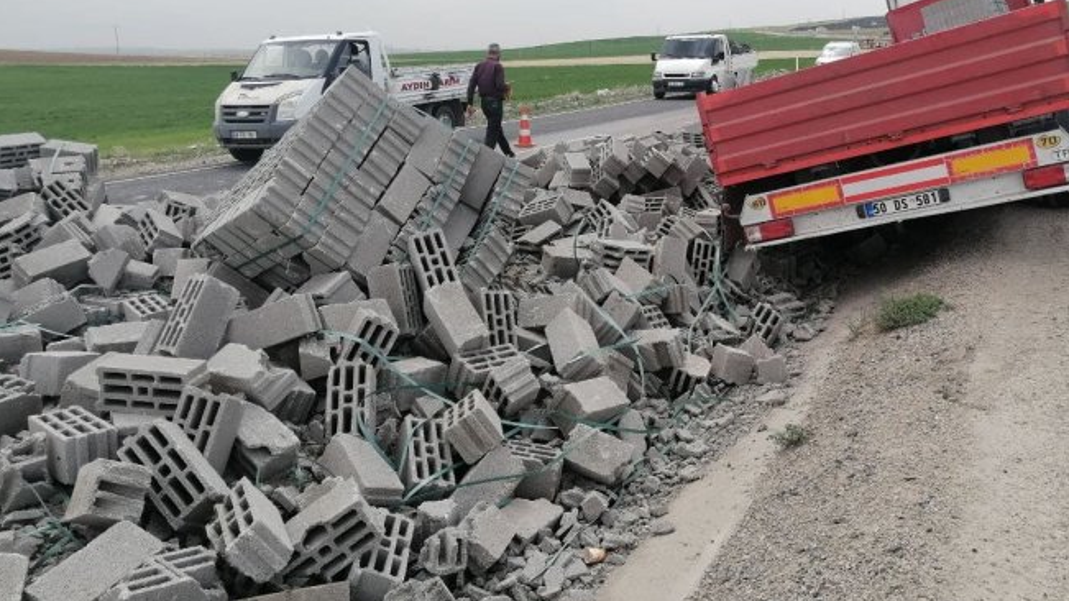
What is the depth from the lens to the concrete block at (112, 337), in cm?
583.2
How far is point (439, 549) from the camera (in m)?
4.531
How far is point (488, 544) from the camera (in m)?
4.664
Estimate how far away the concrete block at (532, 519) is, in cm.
504.7
